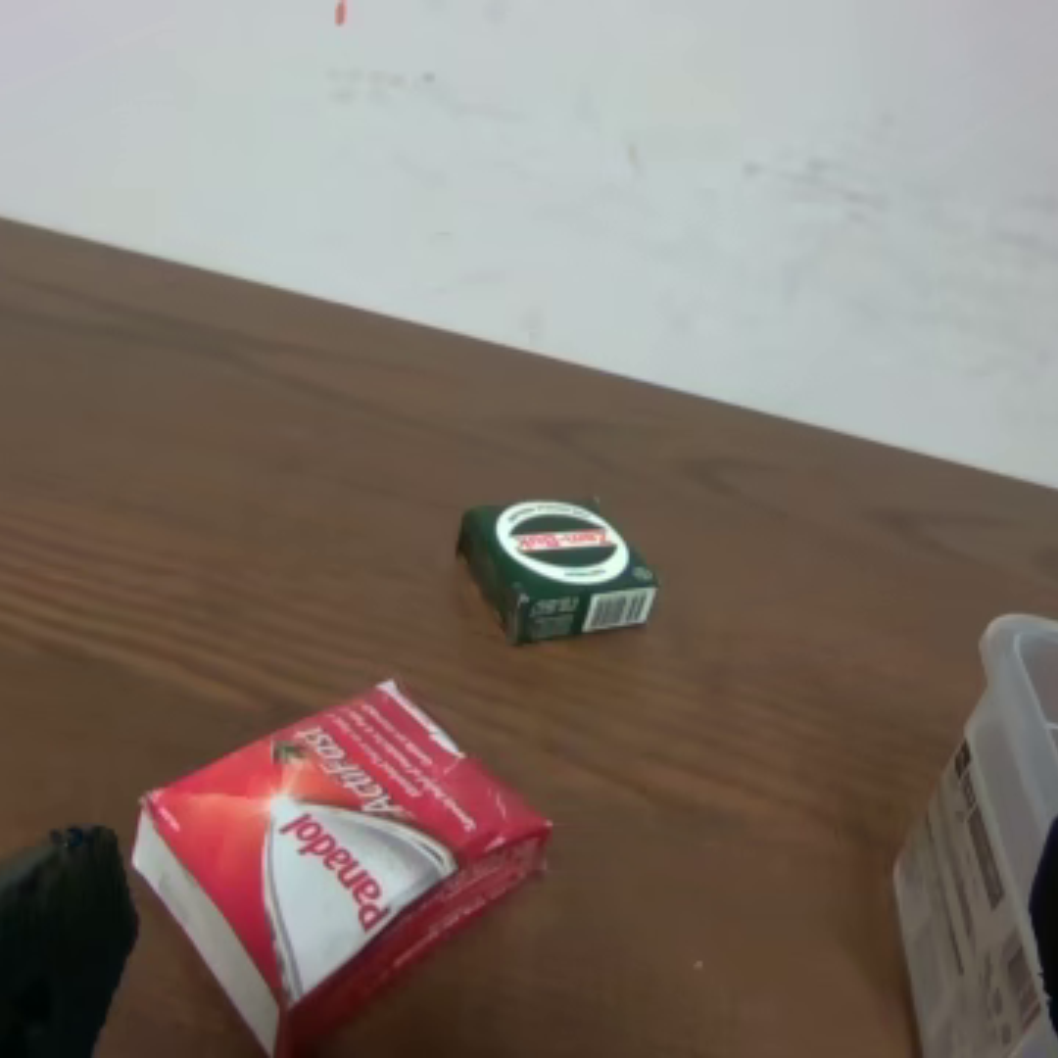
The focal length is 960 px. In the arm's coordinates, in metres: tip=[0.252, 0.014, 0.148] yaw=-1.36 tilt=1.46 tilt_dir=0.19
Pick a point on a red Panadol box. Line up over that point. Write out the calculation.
Red Panadol box: at (339, 839)
Going straight down, the gripper lands: below the picture
Offset right in the picture ≈ -0.026 m
Offset up in the picture ≈ 0.099 m
Picture right, in the arm's axes = (cos(yaw), sin(yaw)) = (cos(-1.36), sin(-1.36)) = (0.209, -0.978)
Picture up, in the arm's axes = (-sin(yaw), cos(yaw)) = (0.978, 0.209)
Move = offset right × picture right + offset up × picture up = -0.026 × (0.209, -0.978) + 0.099 × (0.978, 0.209) = (0.091, 0.046) m
New position = tip + move = (0.252, 0.014) + (0.091, 0.046) = (0.343, 0.060) m
Length of the move = √(0.091² + 0.046²) = 0.102 m
Lined up to begin with (within 0.02 m)? 0.102 ≥ 0.02, so no
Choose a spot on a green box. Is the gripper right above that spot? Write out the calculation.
Green box: at (562, 574)
Going straight down, the gripper lands: below the picture
Offset right in the picture ≈ 0.034 m
Offset up in the picture ≈ 0.244 m
Picture right, in the arm's axes = (cos(yaw), sin(yaw)) = (cos(-1.36), sin(-1.36)) = (0.209, -0.978)
Picture up, in the arm's axes = (-sin(yaw), cos(yaw)) = (0.978, 0.209)
Move = offset right × picture right + offset up × picture up = 0.034 × (0.209, -0.978) + 0.244 × (0.978, 0.209) = (0.246, 0.018) m
New position = tip + move = (0.252, 0.014) + (0.246, 0.018) = (0.498, 0.032) m
Length of the move = √(0.246² + 0.018²) = 0.247 m
Lined up (within 0.02 m)? 0.247 ≥ 0.02, so no
